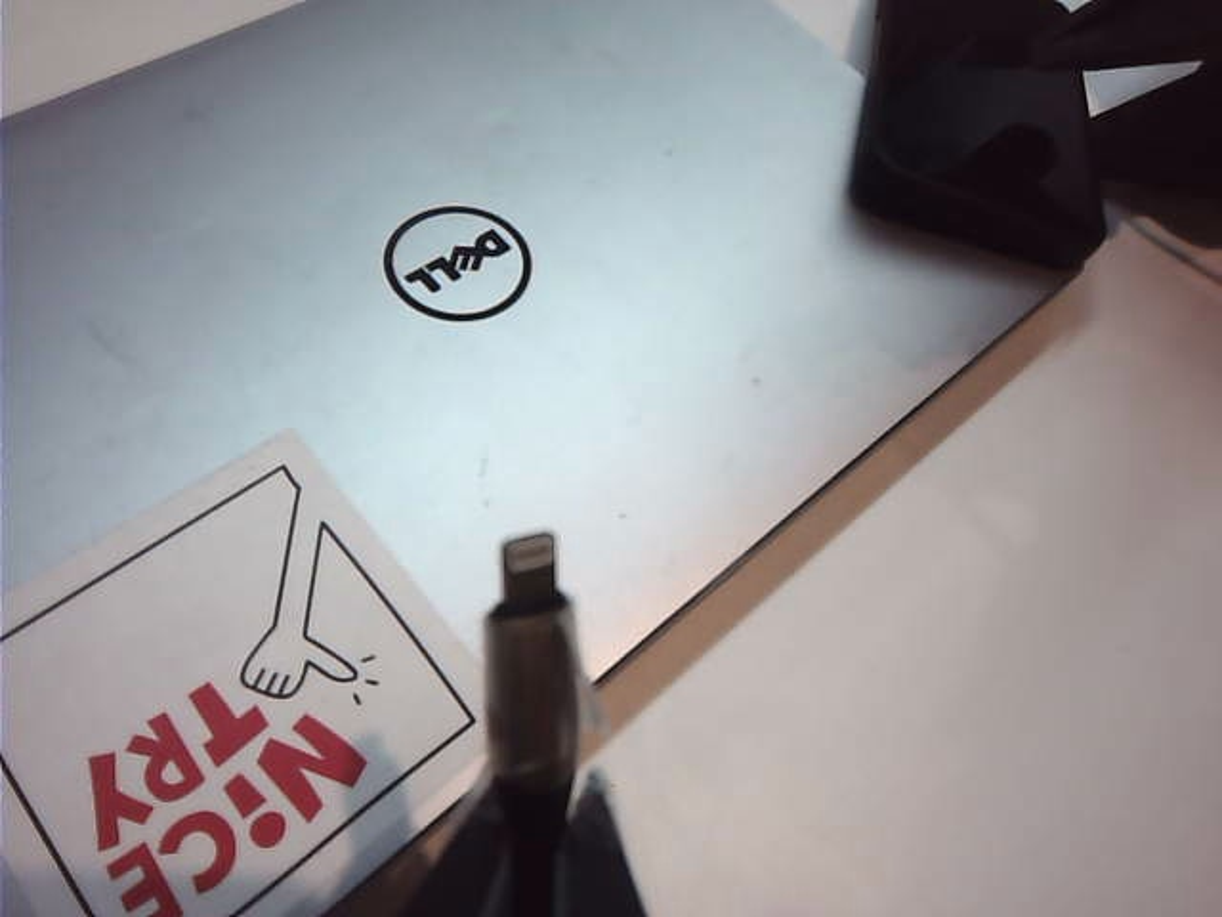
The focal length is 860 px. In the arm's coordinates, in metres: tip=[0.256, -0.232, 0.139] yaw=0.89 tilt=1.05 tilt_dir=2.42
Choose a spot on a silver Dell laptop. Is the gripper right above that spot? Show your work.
Silver Dell laptop: pixel (480, 287)
Going straight down, the gripper lands at: (539, 889)
Gap right in the picture ≈ -0.027 m
Gap up in the picture ≈ 0.148 m
Picture right, in the arm's axes = (cos(yaw), sin(yaw)) = (cos(0.89), sin(0.89)) = (0.629, 0.777)
Picture up, in the arm's axes = (-sin(yaw), cos(yaw)) = (-0.777, 0.629)
Move = gap right * picture right + gap up * picture up = -0.027 * (0.629, 0.777) + 0.148 * (-0.777, 0.629) = (-0.132, 0.072) m
New position = tip + move = (0.256, -0.232) + (-0.132, 0.072) = (0.124, -0.160) m
Distance to move = sqrt((-0.132)^2 + 0.072^2) = 0.150 m
Lined up (within 0.02 m)? 0.150 >= 0.02, so no
